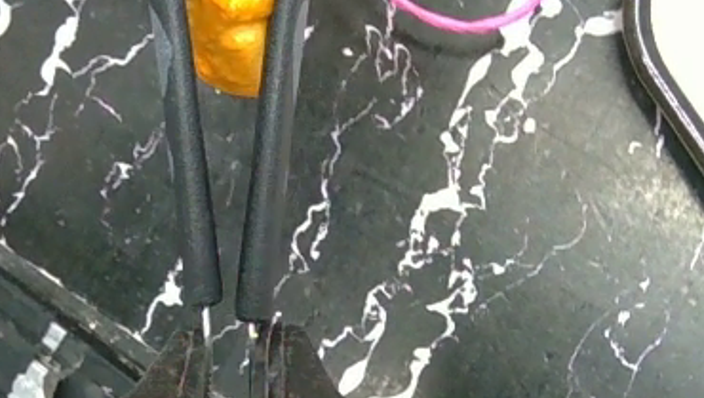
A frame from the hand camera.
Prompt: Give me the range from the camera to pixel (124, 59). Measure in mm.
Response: Roughly 331 mm.

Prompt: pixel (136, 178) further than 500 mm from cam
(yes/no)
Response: No

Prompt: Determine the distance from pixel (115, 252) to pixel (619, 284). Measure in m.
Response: ~0.19 m

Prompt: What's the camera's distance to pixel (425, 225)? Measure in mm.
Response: It's roughly 301 mm from the lens.

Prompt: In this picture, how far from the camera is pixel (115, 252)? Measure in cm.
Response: It's roughly 32 cm from the lens.

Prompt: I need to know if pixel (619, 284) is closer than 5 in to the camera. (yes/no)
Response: No

